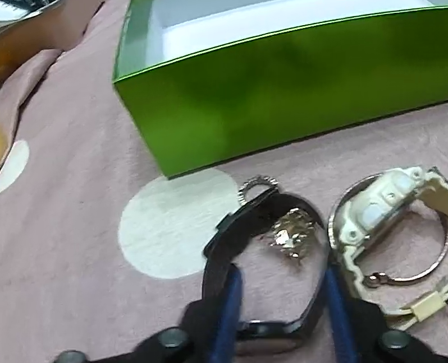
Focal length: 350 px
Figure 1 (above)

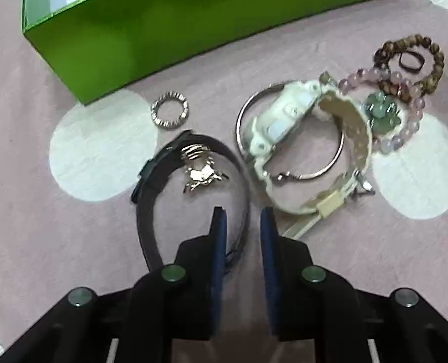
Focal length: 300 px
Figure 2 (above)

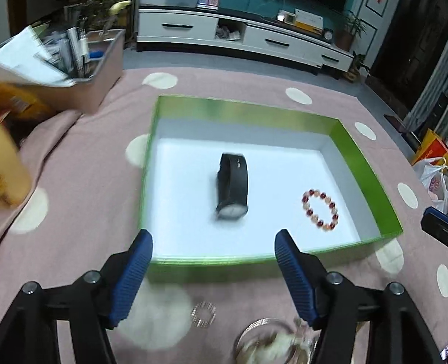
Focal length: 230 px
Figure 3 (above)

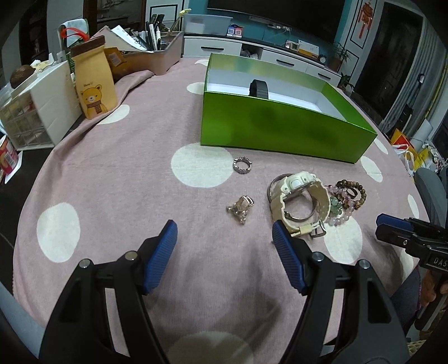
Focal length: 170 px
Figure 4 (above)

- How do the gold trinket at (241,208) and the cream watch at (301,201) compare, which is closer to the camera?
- the gold trinket
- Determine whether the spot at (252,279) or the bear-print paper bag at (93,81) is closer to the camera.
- the spot at (252,279)
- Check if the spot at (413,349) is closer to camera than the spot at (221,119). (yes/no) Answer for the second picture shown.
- yes
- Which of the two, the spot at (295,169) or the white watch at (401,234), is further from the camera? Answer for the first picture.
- the spot at (295,169)
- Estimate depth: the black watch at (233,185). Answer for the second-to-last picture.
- about 22.7 cm
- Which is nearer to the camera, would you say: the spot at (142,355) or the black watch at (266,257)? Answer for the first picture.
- the spot at (142,355)
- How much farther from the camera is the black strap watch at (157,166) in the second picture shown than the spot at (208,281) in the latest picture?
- 3.4 cm
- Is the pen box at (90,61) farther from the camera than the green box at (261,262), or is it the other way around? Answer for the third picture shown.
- the pen box
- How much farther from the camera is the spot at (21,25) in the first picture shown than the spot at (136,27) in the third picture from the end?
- 18.5 cm
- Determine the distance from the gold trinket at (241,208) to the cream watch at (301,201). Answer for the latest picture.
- about 7.8 cm
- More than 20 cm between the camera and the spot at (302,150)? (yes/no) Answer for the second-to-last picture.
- yes
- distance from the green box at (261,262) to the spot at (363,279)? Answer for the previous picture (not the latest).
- about 18.6 cm
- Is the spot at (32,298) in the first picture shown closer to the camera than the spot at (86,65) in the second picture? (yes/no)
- no
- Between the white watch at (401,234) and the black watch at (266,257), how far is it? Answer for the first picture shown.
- about 6.6 cm
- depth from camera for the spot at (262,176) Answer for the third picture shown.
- about 30.8 cm
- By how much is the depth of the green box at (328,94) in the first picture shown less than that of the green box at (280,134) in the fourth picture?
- 2.8 cm
